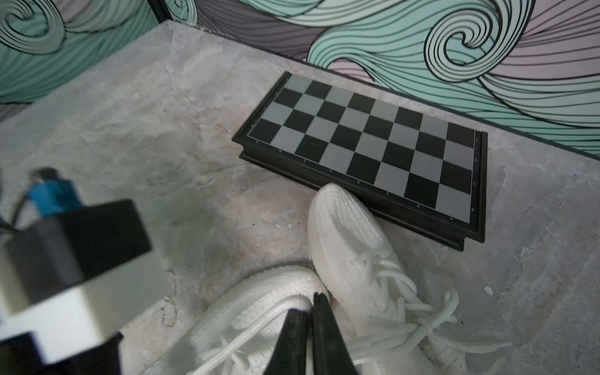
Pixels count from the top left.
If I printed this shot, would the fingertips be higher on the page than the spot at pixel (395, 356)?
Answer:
Yes.
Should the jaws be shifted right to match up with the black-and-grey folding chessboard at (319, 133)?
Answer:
Yes
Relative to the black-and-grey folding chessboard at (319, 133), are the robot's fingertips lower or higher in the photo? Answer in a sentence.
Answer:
The robot's fingertips are lower in the photo.
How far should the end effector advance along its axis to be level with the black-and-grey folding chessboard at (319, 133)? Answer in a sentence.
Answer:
The gripper's remaining advance to be level with the black-and-grey folding chessboard at (319, 133) is 23.0 cm.
